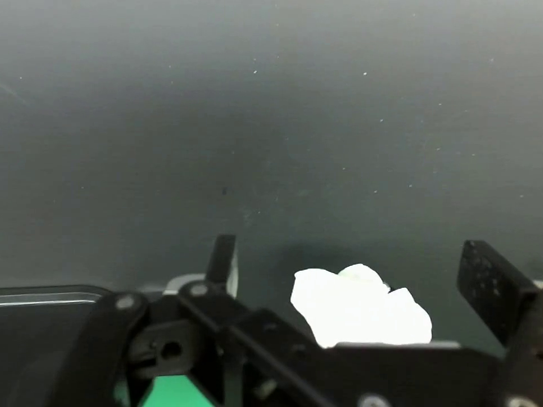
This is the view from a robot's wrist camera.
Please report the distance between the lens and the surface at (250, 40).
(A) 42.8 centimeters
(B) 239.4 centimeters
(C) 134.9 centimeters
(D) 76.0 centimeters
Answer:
A
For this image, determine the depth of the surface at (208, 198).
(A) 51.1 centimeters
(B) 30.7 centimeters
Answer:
A
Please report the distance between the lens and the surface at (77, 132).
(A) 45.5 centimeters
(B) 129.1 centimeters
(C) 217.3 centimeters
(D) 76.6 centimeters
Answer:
A
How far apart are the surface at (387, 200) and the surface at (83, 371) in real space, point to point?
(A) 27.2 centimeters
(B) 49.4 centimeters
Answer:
B
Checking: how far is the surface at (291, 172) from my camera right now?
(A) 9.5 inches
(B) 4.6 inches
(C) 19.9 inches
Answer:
C
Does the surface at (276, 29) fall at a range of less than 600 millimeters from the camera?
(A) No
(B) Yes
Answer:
B
